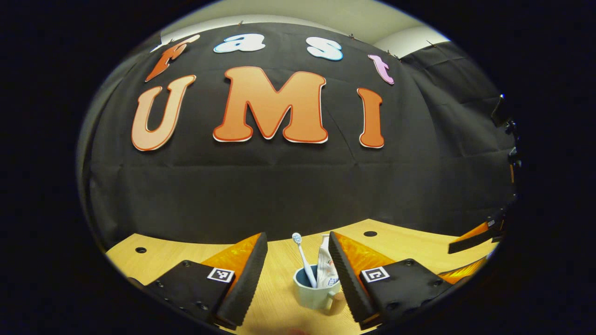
the surface at column 305, row 117–the surface at column 306, row 136 distance (centimetres) = 7.8
depth to the surface at column 304, row 209 (centimetres) = 49.8
farther from lens, the surface at column 306, row 136 or the surface at column 367, row 130 = surface at column 367, row 130
the surface at column 305, row 117 distance to camera (centimetres) = 48.7
